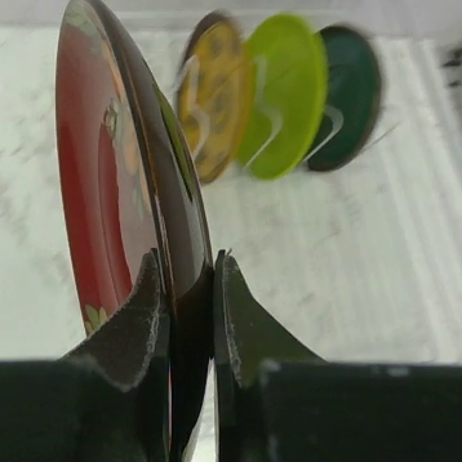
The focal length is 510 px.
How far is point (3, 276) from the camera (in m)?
0.438
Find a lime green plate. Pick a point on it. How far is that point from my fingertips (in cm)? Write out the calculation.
Where the fingertips would meet: at (194, 267), depth ≈ 14.9 cm
Lime green plate: at (285, 50), depth ≈ 43.5 cm
Ahead = object depth - fingertip depth = 43.5 - 14.9 = 28.6 cm
Right of the fingertips ≈ 7.5 cm
Down from the fingertips ≈ -14.7 cm
Distance = √(ahead² + right² + down²) = √(28.6² + 7.5² + (-14.7)²) = 33.0 cm
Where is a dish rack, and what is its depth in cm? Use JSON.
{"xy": [372, 254], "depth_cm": 49.9}
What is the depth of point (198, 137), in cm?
45.9
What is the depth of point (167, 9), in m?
0.537
